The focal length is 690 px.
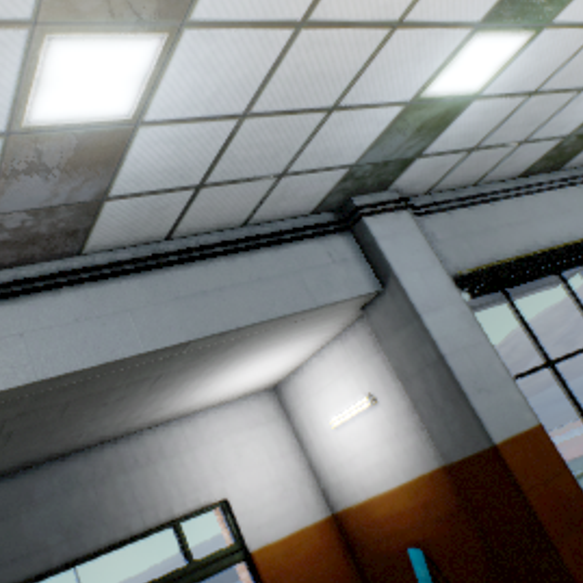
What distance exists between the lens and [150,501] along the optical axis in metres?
8.25

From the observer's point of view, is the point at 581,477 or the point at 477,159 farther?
the point at 581,477

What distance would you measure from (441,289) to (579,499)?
88.5 inches

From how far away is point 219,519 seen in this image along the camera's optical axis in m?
11.0

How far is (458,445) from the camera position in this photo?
280 inches

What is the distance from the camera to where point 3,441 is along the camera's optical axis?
6.26m

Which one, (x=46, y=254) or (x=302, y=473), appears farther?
(x=302, y=473)

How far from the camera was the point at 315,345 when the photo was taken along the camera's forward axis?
335 inches

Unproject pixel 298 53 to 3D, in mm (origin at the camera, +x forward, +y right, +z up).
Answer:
(4677, 27, 1638)

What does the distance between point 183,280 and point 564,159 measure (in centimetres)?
604

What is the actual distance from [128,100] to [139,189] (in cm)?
115

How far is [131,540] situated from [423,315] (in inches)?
164

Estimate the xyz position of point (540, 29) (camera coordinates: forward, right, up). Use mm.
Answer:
(6039, 2052, 2227)

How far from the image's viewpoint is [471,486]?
7.11 meters

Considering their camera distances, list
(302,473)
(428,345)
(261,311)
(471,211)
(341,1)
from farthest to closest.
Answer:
(302,473) > (471,211) > (428,345) > (261,311) > (341,1)

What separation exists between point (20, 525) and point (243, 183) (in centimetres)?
452

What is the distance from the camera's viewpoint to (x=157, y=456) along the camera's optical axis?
8.54 m

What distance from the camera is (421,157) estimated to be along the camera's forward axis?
24.3 ft

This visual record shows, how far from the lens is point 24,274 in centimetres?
553

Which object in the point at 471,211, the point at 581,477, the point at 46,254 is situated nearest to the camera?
the point at 46,254

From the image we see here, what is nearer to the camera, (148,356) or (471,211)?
(148,356)

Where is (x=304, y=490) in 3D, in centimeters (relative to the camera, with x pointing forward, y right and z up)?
(933, 10, -254)

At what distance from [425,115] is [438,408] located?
2844 millimetres
